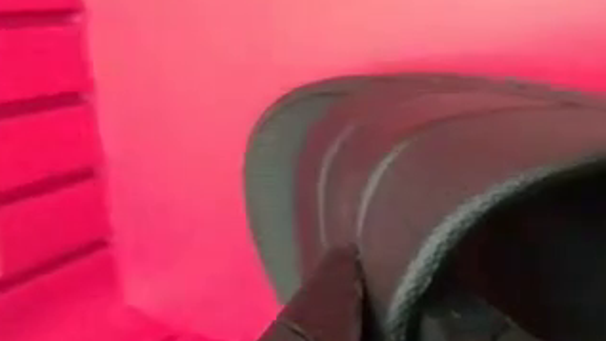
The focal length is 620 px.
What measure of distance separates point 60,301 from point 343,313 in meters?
0.182

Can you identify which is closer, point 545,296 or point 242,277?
point 545,296

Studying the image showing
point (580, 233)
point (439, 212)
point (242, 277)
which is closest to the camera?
point (439, 212)

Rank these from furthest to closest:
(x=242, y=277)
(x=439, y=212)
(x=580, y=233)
1. (x=242, y=277)
2. (x=580, y=233)
3. (x=439, y=212)

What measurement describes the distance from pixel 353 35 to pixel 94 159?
0.388 feet

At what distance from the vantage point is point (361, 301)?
0.270 feet

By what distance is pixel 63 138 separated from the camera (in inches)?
8.97

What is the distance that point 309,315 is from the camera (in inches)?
2.94

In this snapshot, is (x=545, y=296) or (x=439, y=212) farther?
(x=545, y=296)

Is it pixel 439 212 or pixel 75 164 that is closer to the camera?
pixel 439 212

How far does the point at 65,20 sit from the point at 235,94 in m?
0.077

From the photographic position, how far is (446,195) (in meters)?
0.086

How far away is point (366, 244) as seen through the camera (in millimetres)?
98

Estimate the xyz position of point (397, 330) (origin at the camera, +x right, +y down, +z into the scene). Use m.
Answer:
(0.012, 0.021, 0.080)

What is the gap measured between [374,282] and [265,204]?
0.315 feet

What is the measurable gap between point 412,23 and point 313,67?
0.033m

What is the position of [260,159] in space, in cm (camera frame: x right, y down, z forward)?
(-1.3, -0.3, 18.4)

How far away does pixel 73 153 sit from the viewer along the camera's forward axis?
0.232 m

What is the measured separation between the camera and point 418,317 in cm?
7.8

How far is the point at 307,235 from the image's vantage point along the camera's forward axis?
14.6cm

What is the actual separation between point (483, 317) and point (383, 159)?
0.152ft

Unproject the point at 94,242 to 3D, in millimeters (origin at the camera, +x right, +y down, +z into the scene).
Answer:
(-81, 28, 241)

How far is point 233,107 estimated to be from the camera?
0.204m
